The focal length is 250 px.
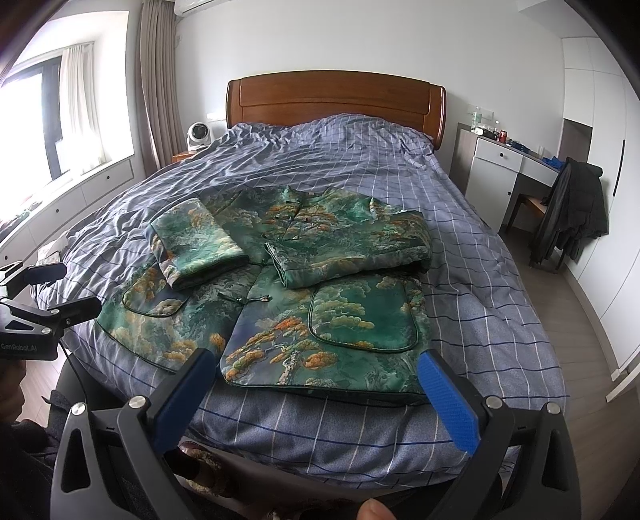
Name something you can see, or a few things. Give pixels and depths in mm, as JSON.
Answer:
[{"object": "wooden headboard", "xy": [336, 100], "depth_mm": 1672}]

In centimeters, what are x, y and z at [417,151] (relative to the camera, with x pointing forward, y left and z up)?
(132.8, -65.3, 78.2)

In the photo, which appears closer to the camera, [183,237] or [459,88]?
[183,237]

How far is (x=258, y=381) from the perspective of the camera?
0.794 ft

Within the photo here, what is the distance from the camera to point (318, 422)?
0.253 metres

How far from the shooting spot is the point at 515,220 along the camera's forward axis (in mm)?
1887

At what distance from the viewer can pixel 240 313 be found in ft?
1.112

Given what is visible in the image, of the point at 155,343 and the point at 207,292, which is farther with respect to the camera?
the point at 207,292

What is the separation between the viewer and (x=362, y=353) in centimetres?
25.8

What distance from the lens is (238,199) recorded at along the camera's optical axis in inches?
25.08

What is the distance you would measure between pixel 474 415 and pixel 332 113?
85.73 inches

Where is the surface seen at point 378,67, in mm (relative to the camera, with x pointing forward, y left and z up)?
(1517, -554, 1803)

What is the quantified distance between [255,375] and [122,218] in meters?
0.785

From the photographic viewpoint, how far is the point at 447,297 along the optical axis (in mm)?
402

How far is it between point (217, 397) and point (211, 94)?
9.140 ft

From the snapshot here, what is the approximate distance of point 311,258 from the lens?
0.393 metres

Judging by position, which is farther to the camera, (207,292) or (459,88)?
(459,88)

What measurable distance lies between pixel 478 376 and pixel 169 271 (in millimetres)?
519
